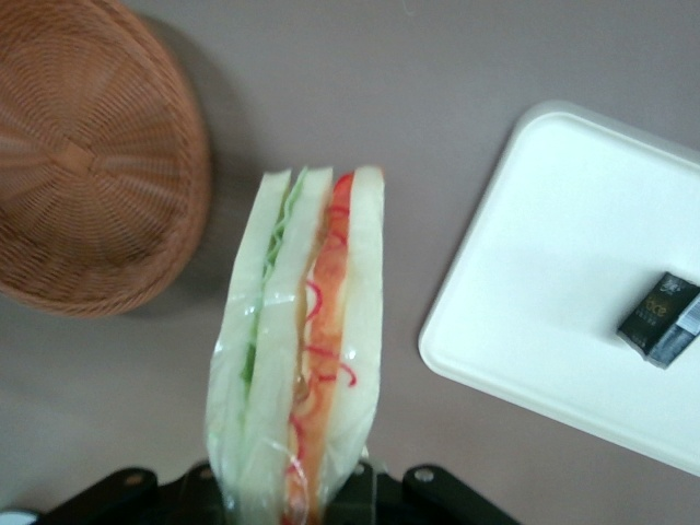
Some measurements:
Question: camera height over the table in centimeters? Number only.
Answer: 40.2

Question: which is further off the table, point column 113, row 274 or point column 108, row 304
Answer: point column 108, row 304

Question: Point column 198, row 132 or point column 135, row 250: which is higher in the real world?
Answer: point column 198, row 132

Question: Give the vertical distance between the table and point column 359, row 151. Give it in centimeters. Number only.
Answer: 0.0

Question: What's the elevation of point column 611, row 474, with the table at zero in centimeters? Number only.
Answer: 0.0

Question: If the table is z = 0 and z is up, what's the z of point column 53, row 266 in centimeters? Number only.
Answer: 2.2

